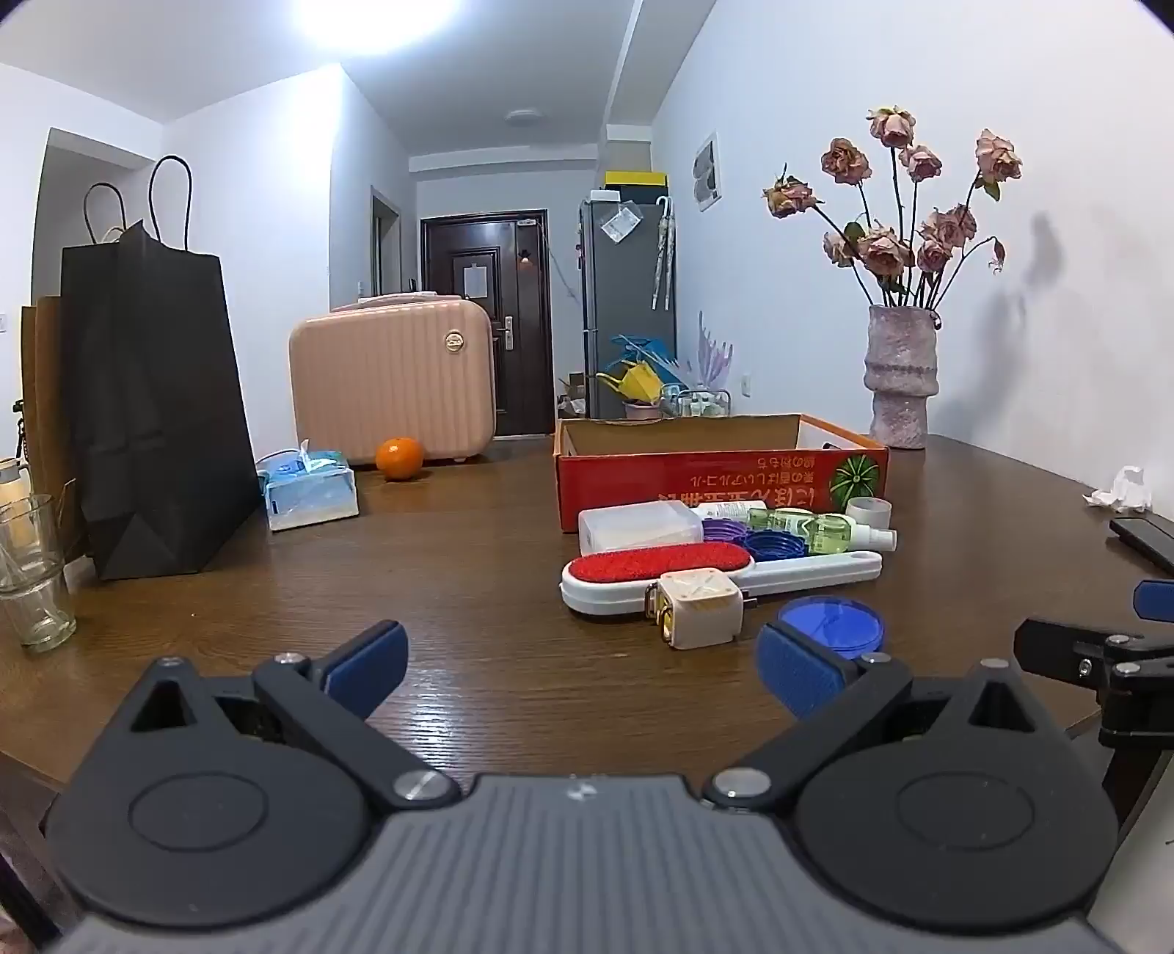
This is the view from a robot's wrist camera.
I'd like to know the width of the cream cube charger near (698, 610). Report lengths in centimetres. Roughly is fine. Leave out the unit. 5
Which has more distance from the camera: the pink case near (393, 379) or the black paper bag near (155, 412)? pink case
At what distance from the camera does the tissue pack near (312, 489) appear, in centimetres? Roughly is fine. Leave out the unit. 52
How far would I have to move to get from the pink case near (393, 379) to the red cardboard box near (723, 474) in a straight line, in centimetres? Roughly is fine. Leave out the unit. 49
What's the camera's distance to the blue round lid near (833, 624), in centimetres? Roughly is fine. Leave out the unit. 28
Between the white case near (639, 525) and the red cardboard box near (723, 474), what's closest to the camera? white case
